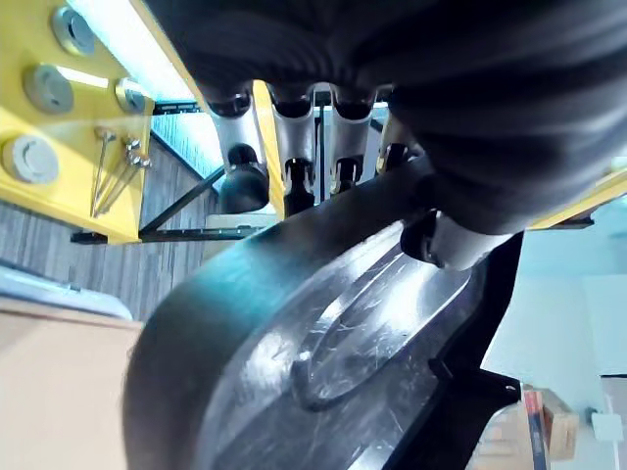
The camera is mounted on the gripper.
<question>Relative to the camera, is the spot at pixel x=65, y=240 farther off than the spot at pixel x=450, y=209? (yes/no)</question>
<answer>Yes</answer>
<question>Range to the spot at pixel x=168, y=311? Use cm. Digits only.</question>
<answer>8.0</answer>
<question>The spot at pixel x=148, y=371 is how far from the camera? Use cm. Digits only.</question>
<answer>7.5</answer>
<question>How distant is the spot at pixel x=65, y=240 from the spot at pixel x=217, y=17? Use cm. Digits only.</question>
<answer>120.7</answer>
<question>Estimate depth: the spot at pixel x=452, y=226. Use cm. Digits only.</question>
<answer>8.0</answer>
<question>How far is it from the spot at pixel x=281, y=279 over to the spot at pixel x=148, y=371? Use cm. Digits only.</question>
<answer>4.0</answer>
<question>Give the depth of the spot at pixel x=281, y=279 relative to the camera. Use cm. Digits only.</question>
<answer>7.0</answer>
<question>Tell me the distance from the viewpoint to the spot at pixel x=217, y=17. Use cm. Digits only.</question>
<answer>6.2</answer>
